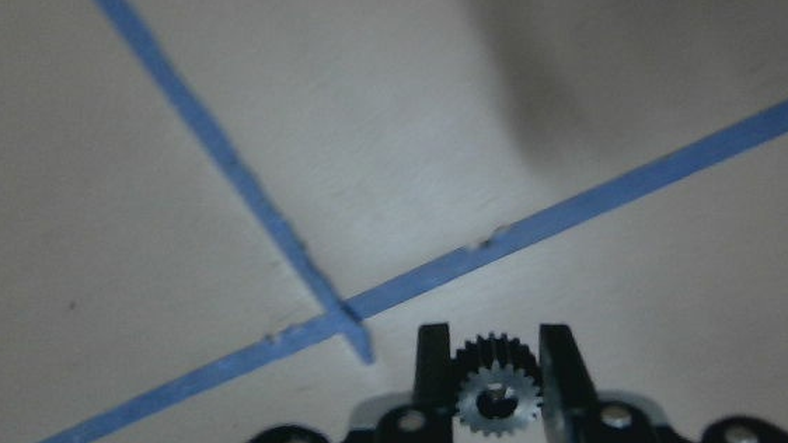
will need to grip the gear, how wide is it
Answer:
Around 18 millimetres
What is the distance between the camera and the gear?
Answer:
Around 151 millimetres
